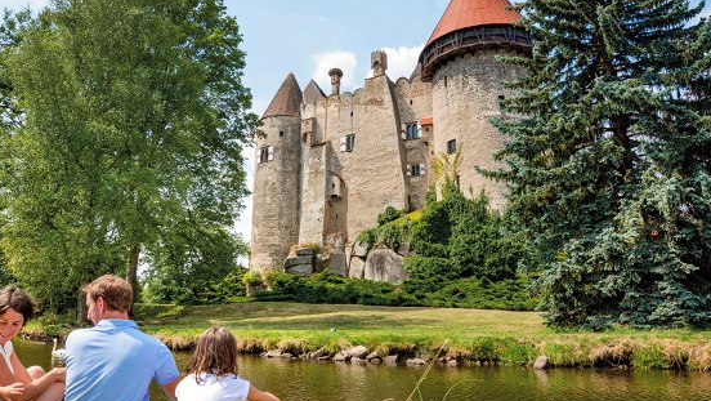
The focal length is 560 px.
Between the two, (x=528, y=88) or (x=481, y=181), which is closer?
(x=528, y=88)

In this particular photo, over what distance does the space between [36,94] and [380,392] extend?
15.9 meters

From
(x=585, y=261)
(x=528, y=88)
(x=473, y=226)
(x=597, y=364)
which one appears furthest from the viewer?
(x=473, y=226)

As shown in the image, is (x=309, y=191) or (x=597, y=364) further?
(x=309, y=191)

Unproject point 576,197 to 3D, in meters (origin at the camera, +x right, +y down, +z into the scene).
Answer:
(5.68, -0.07, 14.83)

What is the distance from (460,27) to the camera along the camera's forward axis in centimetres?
3397

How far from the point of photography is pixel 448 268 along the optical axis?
28901 mm

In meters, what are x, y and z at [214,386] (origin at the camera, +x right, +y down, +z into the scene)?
(-0.96, 1.26, 3.78)

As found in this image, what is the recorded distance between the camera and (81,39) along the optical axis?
763 inches

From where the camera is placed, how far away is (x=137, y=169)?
59.3ft

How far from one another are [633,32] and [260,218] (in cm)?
3032

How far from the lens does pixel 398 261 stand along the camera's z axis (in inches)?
1276

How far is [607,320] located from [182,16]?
19.9m

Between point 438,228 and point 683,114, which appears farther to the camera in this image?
point 438,228

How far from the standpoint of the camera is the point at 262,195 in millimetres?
41975

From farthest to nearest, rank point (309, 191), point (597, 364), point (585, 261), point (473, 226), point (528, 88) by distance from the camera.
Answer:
1. point (309, 191)
2. point (473, 226)
3. point (528, 88)
4. point (585, 261)
5. point (597, 364)

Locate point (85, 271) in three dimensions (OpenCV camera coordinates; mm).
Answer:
(-8819, 2316, 17982)

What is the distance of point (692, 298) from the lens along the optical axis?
13440mm

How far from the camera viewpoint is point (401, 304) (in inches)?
1041

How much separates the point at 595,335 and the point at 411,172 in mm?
26869

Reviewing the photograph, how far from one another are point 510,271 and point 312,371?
1798 centimetres

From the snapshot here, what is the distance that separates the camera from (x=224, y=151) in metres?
25.1

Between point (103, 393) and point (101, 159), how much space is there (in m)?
16.6
